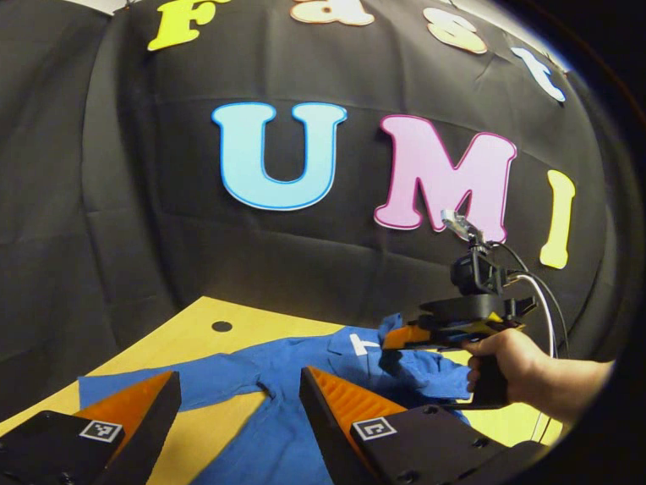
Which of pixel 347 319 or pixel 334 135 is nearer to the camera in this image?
pixel 334 135

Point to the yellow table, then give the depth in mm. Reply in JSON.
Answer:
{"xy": [196, 344], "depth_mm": 502}

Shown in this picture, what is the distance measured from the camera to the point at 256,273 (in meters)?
0.720

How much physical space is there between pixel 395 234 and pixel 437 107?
1.261 ft

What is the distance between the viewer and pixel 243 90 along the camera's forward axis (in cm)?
57.6

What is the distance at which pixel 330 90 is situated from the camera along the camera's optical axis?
564mm

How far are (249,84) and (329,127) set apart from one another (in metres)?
0.244

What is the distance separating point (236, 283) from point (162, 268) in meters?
0.268

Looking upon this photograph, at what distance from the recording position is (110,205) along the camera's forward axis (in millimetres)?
637

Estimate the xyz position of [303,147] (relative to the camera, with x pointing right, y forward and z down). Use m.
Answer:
(-0.033, 0.611, -0.255)

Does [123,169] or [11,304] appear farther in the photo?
[123,169]

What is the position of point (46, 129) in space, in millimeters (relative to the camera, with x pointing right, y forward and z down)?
(-745, 404, -419)

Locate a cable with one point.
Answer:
(548, 316)

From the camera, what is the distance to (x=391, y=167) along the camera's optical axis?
23.89 inches

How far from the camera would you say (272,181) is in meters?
0.641

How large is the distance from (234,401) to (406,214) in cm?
56.7

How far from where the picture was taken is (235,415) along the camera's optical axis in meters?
0.309

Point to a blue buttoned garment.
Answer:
[280,462]

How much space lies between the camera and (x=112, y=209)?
64.3 cm
